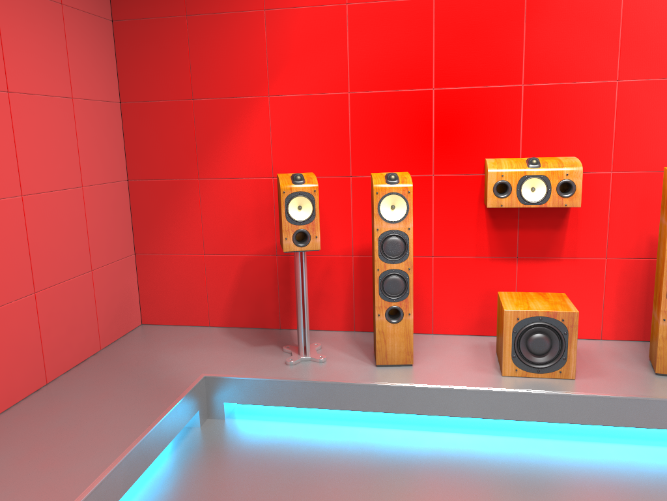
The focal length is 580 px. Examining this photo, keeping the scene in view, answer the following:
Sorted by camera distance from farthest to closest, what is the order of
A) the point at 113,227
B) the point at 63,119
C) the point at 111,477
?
the point at 113,227 > the point at 63,119 > the point at 111,477

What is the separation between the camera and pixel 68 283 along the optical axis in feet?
10.6

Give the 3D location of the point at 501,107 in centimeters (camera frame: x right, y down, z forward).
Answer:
(97, -82, 332)

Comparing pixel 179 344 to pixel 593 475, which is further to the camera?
pixel 179 344

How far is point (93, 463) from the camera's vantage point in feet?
7.54

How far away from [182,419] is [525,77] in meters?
2.61

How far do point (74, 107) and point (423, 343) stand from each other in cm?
245

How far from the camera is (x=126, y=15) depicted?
142 inches

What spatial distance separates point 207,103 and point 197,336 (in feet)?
4.88

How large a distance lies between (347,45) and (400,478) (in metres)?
2.39

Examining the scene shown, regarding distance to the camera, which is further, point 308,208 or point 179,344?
point 179,344

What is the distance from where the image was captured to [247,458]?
2.76m

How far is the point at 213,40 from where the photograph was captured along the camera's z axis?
11.6 feet

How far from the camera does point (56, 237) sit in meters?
3.14

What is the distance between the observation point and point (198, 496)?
97.5 inches

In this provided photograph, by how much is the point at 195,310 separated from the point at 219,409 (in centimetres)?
96

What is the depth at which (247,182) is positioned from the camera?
369cm

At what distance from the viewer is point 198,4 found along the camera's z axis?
3522 millimetres

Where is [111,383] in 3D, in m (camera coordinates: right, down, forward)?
(-1.18, 0.70, 3.05)

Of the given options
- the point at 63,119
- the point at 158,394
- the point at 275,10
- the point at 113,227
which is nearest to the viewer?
the point at 158,394

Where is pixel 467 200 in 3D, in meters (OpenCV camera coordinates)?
(0.80, -0.30, 3.46)

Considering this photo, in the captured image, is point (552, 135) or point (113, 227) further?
point (113, 227)

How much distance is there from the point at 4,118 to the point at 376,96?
197cm
